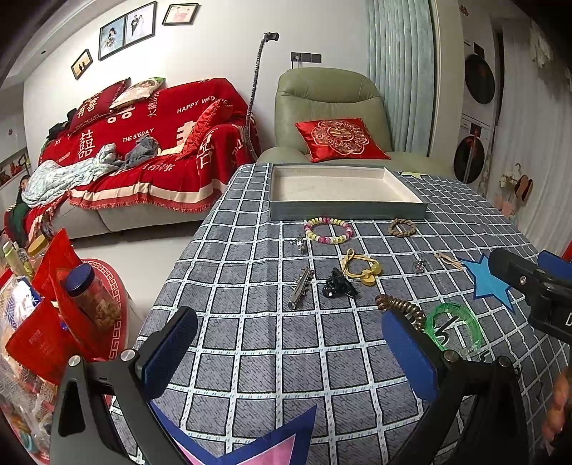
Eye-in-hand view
depth of the surface at <122, 219>
A: 27.9 in
B: 41.6 in
B
How far is the surface at <122, 219> to the surface at <348, 140>?
A: 15.1 in
B: 53.8 in
C: 8.0 in
D: 28.5 in
B
Which of the surface at <241, 263> and the surface at <207, 97> is at the front, depth-wise?
A: the surface at <241, 263>
B: the surface at <207, 97>
A
How far is the surface at <397, 343> from me, looking through this camera?
A: 3.4 in
B: 2.4 in
A
Range to the surface at <397, 211>?
A: 14.0 in
B: 7.2 in
A
Nearer to camera: the surface at <348, 140>, or the surface at <474, 248>?
A: the surface at <348, 140>
B: the surface at <474, 248>
B
